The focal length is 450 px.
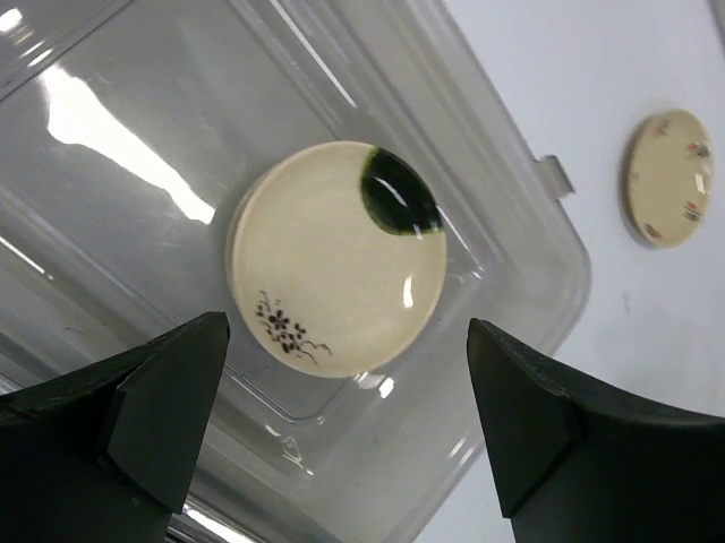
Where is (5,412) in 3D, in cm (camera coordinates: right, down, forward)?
(-5.5, 2.1, 6.8)

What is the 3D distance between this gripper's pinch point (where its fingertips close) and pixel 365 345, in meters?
0.16

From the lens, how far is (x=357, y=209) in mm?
288

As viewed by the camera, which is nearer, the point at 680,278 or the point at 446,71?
the point at 446,71

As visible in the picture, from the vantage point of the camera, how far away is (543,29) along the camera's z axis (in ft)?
1.33

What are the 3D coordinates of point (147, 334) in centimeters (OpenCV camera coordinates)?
(-14.1, 3.9, 29.1)

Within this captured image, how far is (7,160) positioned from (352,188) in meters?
0.20

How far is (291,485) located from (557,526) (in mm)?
310

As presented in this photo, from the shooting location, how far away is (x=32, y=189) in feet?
0.83

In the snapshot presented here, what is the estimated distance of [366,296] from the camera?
29.9 centimetres

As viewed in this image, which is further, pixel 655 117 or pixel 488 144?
pixel 655 117

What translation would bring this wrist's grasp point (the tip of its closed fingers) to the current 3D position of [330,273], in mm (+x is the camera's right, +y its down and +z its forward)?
(-15, -18, 137)

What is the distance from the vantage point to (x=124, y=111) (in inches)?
10.56

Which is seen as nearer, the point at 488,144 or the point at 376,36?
the point at 488,144

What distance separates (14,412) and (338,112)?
0.983 ft

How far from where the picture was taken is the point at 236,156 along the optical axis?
0.30 m

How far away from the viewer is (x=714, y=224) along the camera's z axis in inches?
22.42

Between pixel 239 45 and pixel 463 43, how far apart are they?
0.14m

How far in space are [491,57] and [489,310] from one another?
0.23 metres

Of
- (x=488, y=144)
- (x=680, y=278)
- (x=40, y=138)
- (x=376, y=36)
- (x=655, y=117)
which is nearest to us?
(x=40, y=138)

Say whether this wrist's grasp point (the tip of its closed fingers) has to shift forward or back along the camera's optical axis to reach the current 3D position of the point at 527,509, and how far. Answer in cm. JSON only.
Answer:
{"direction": "back", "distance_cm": 5.5}

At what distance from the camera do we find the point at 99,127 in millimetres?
264

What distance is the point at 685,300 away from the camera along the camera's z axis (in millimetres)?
563

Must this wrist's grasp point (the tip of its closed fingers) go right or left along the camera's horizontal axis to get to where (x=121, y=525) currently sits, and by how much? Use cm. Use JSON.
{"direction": "left", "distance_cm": 4.2}

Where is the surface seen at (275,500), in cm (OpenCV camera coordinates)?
(-6.8, 17.8, 34.8)

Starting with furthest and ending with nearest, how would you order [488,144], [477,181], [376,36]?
[477,181], [376,36], [488,144]
